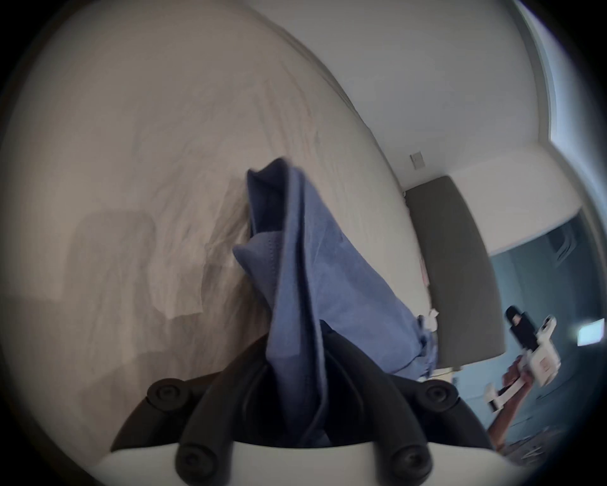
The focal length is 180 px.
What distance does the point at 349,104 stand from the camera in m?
0.85

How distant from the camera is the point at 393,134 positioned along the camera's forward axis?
1111mm

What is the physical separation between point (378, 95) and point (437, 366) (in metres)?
1.79

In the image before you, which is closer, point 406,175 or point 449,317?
point 449,317

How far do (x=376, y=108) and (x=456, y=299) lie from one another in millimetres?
1386

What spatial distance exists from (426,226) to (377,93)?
103.8 centimetres

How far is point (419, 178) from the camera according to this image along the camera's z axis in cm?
139.4

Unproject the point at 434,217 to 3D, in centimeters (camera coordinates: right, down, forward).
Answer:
(101.7, -20.7, 115.5)

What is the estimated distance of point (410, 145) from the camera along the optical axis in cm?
114.9

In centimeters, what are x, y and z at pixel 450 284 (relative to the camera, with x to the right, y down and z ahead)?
(95.7, 26.8, 89.3)

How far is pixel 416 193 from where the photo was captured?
134.2 cm

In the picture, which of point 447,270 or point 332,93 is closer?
point 332,93

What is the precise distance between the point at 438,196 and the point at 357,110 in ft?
3.06

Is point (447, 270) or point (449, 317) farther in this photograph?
point (447, 270)

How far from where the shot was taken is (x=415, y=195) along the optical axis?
1342 millimetres

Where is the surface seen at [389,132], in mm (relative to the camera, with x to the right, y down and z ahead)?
(651, -850, 1097)

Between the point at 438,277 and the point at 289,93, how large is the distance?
4.211ft

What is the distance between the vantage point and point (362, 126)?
34.48 inches

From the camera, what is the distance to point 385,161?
1.13m

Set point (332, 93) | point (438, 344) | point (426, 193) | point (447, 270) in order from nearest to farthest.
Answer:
1. point (332, 93)
2. point (438, 344)
3. point (447, 270)
4. point (426, 193)

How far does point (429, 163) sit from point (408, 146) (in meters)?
0.29

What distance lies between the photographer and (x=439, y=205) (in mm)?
1150

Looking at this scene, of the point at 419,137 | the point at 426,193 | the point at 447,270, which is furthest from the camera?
the point at 426,193
